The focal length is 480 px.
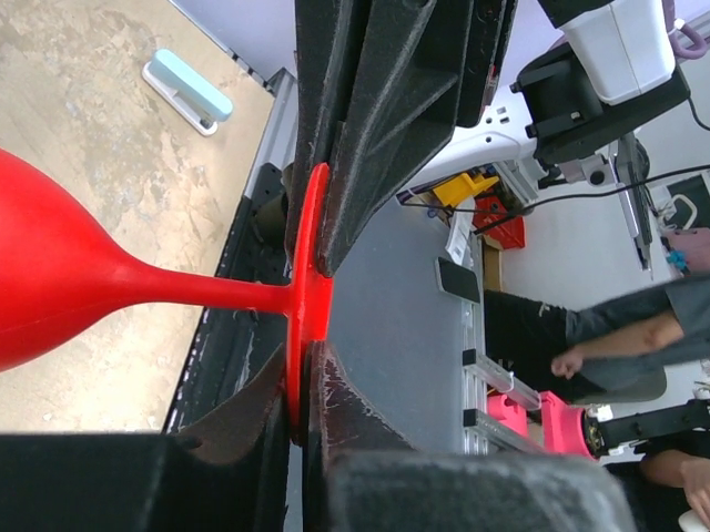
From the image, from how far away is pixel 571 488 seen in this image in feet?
0.105

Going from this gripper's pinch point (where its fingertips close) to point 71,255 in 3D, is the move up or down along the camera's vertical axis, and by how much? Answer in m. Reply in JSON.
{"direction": "up", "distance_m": 0.029}

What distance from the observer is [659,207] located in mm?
2868

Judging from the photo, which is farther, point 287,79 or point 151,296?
point 287,79

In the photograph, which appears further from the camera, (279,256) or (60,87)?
(279,256)

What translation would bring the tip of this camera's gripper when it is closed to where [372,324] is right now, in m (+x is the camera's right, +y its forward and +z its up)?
(0.039, 0.560, -0.060)

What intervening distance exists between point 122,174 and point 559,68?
44.1 centimetres

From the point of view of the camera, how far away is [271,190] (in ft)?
2.086

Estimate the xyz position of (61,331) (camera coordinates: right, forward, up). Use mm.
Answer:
(-78, 122, -18)

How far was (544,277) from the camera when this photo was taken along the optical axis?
2878mm

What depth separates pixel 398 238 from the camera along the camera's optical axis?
84.4cm

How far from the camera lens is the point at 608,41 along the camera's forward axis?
0.327m

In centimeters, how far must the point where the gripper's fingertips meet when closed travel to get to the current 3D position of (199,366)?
37.2

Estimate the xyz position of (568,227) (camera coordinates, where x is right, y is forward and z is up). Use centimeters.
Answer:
(130.0, 296.2, 23.3)

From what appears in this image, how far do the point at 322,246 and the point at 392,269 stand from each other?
0.666 m

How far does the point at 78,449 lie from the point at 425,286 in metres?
0.839

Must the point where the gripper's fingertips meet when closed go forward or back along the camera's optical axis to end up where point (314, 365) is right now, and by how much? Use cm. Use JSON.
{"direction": "back", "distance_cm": 2.9}

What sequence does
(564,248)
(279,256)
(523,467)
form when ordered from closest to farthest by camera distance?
(523,467) → (279,256) → (564,248)

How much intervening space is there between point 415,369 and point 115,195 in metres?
0.500

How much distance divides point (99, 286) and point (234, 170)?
1.698 feet

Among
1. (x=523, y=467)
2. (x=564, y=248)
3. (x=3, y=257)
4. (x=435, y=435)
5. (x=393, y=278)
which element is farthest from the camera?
(x=564, y=248)

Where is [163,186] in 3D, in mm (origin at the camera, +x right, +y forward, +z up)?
(-213, 520, 88)

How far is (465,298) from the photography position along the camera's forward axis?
3.124 ft

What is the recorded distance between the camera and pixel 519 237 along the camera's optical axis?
314.1cm

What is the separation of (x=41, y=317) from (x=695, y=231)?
3.245 metres

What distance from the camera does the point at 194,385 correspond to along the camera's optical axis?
18.49 inches
